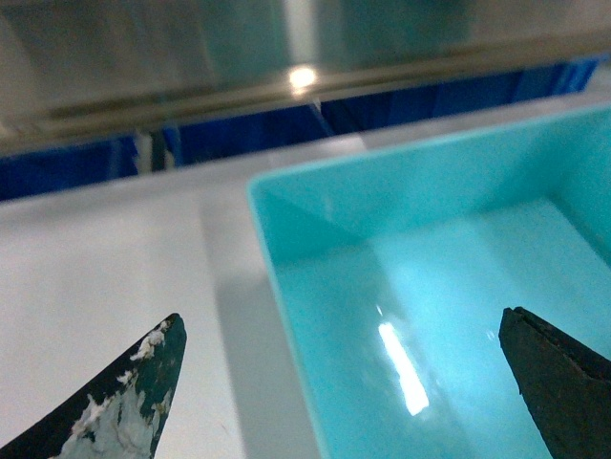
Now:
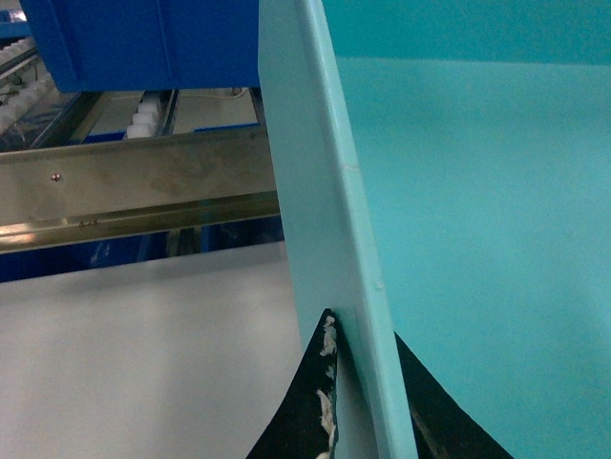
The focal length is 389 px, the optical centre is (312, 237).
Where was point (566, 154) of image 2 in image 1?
out of view
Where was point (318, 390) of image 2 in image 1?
on the gripper
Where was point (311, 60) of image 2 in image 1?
moved
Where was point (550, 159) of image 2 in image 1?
out of view
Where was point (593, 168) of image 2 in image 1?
out of view
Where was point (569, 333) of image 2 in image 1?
out of view
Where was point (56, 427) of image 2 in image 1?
out of view
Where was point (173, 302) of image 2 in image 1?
[129, 228]
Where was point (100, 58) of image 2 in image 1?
out of view
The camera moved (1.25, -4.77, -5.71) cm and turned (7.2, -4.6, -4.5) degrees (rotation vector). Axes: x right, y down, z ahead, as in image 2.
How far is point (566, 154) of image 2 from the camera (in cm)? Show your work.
Match in image 1: out of view, so can't triangulate
Depth ≈ 21.3 cm
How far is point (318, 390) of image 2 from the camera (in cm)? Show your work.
Match in image 1: it moves with the camera, so can't triangulate
Depth ≈ 6.7 cm
